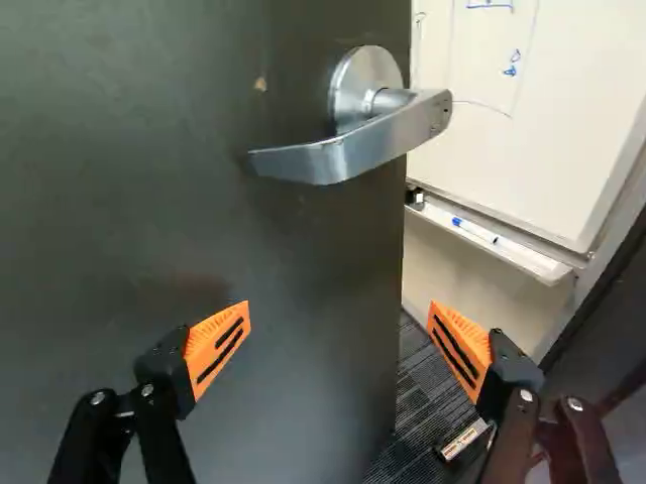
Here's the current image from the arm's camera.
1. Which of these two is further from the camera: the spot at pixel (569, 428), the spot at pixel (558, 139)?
the spot at pixel (558, 139)
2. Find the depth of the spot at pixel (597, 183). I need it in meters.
approx. 0.374 meters
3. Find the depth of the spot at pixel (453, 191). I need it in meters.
approx. 0.637 meters
